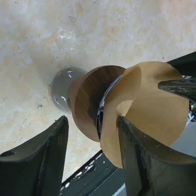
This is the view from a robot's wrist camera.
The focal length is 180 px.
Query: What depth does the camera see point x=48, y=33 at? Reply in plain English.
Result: The camera sees point x=48, y=33 at a depth of 0.308m.
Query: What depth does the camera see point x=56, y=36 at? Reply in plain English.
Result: The camera sees point x=56, y=36 at a depth of 0.316m.
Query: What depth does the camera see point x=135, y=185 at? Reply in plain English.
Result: The camera sees point x=135, y=185 at a depth of 0.088m.
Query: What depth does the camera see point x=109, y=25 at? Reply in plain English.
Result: The camera sees point x=109, y=25 at a depth of 0.361m.
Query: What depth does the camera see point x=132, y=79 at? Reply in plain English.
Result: The camera sees point x=132, y=79 at a depth of 0.146m.
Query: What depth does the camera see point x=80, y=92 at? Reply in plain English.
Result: The camera sees point x=80, y=92 at a depth of 0.201m.
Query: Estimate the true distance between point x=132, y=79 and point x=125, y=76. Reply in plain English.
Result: A string stretched from point x=132, y=79 to point x=125, y=76 would measure 0.010m.
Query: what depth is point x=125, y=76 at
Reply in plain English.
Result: Point x=125, y=76 sits 0.154m from the camera.
